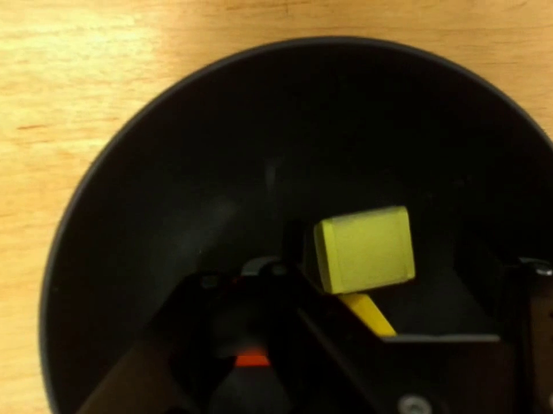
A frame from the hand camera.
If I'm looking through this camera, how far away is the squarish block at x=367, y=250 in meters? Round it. Maybe 0.16 m.
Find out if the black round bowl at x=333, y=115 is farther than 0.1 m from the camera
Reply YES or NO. YES.
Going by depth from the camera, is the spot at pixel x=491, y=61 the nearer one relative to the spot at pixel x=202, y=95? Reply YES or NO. NO.
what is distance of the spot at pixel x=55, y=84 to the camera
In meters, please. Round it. Depth: 0.18 m.
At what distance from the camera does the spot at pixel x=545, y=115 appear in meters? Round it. That's 0.19 m.
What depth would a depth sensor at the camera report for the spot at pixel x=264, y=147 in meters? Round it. Roughly 0.17 m from the viewpoint.
